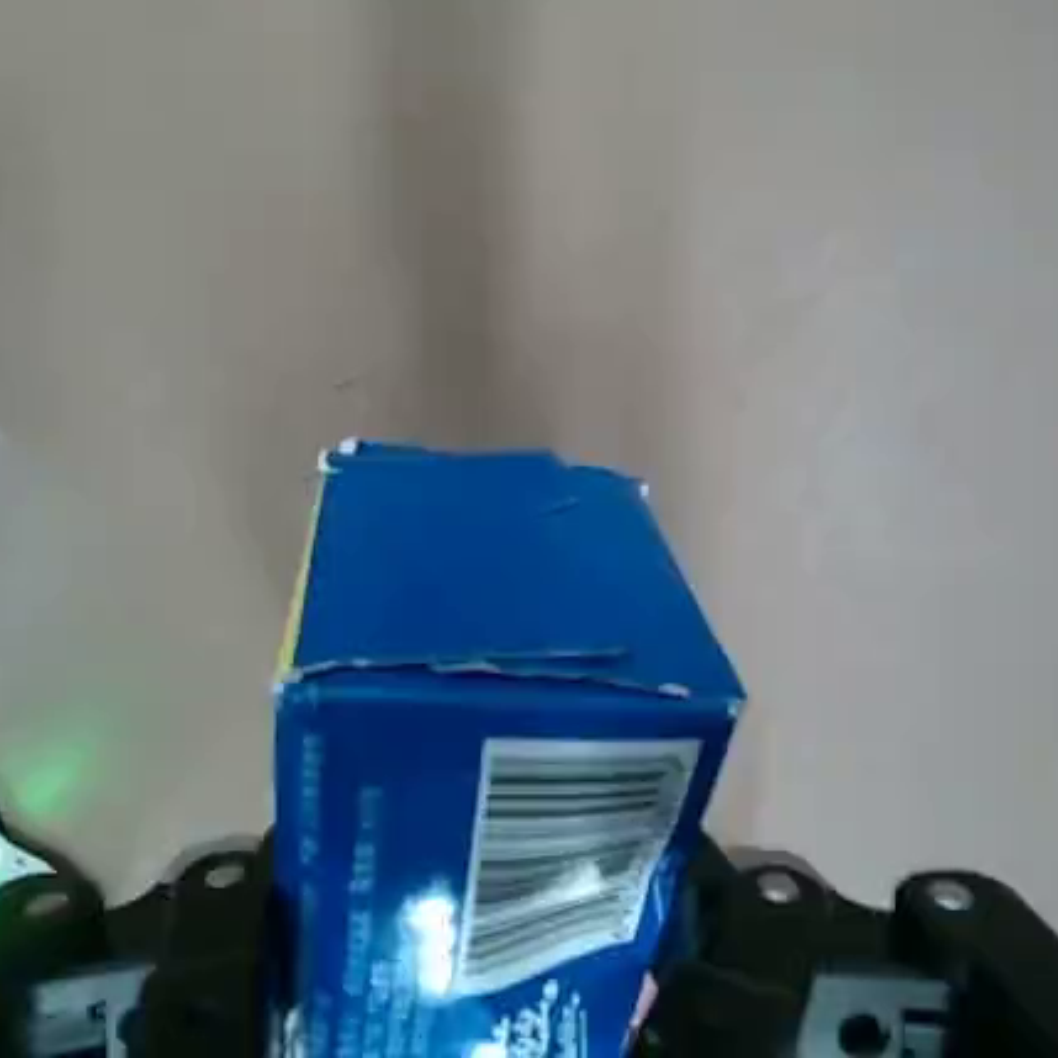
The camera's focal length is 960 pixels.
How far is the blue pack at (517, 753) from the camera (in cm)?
9.5
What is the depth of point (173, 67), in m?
0.438
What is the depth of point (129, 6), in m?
0.428
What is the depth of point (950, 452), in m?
0.470
